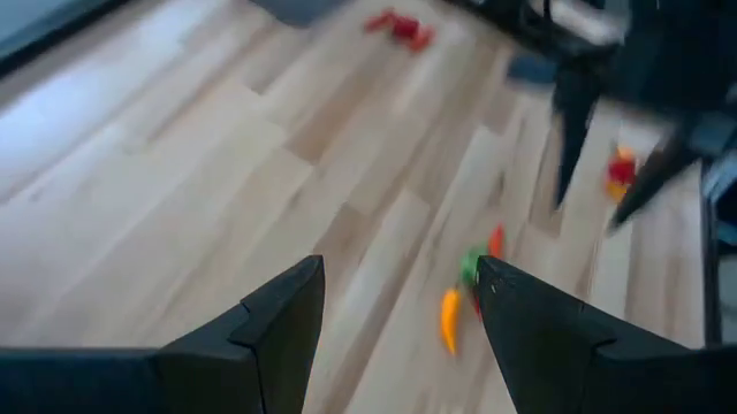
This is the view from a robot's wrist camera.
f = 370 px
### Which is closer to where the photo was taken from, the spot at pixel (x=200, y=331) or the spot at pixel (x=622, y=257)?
The spot at pixel (x=200, y=331).

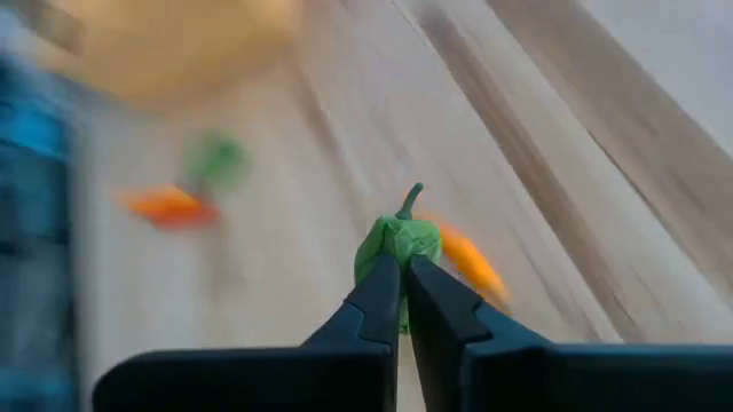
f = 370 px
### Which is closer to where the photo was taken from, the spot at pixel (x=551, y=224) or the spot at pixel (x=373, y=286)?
The spot at pixel (x=373, y=286).

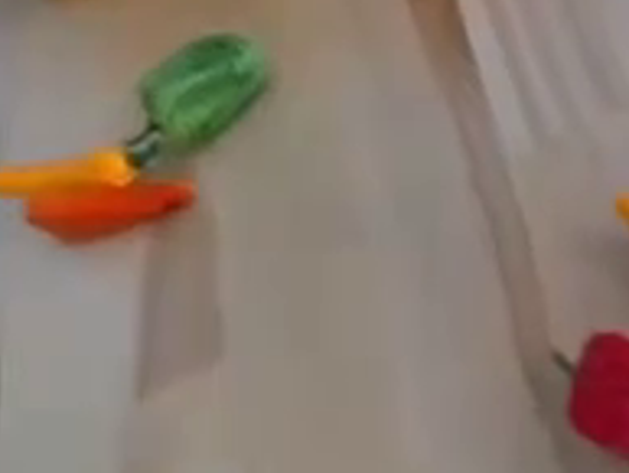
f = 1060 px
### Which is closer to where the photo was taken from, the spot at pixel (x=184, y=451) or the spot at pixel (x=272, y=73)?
The spot at pixel (x=184, y=451).

